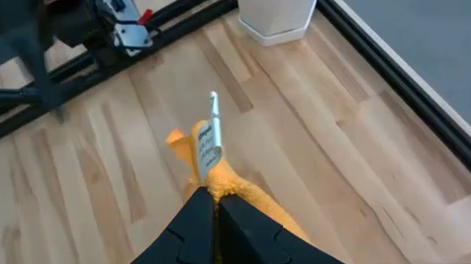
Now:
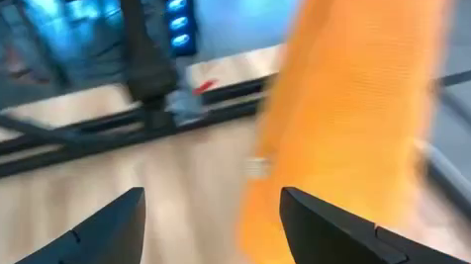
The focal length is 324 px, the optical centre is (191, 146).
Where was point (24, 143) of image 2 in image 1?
[1, 108]
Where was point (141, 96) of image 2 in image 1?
[82, 41]
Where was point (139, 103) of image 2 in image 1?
[82, 47]
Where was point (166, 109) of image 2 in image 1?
[115, 43]
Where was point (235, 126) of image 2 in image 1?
[182, 45]
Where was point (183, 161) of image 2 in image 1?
[140, 91]
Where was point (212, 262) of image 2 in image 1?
[175, 173]
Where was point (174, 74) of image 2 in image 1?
[103, 13]
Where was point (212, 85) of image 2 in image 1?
[152, 11]
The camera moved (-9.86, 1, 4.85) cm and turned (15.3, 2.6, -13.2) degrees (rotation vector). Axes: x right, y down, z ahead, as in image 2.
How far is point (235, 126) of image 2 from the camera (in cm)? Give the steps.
Same point in image 1: (182, 45)
Lens distortion: small
With the camera's turn undone = (182, 45) rotated by (-15.3, -2.6, 13.2) degrees = (181, 133)
Disparity in x = 181 - 235 = -54 px
Pixels from centre = 181 - 191 = -10 px
Depth = (focal length · move right - pixels from centre · move ahead) / disparity = (324 · (-9.86) - (-10) · 4.85) / (-54) = (-3194.64 - (-48.5)) / (-54) = -3146.14 / (-54) = 58.3 cm
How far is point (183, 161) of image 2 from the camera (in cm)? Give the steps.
Same point in image 1: (140, 91)
Lens distortion: small
With the camera's turn undone = (140, 91) rotated by (-15.3, -2.6, 13.2) degrees = (130, 165)
Disparity in x = 130 - 183 = -53 px
Pixels from centre = 130 - 191 = -61 px
Depth = (focal length · move right - pixels from centre · move ahead) / disparity = (324 · (-9.86) - (-61) · 4.85) / (-53) = (-3194.64 - (-295.85)) / (-53) = -2898.79 / (-53) = 54.7 cm
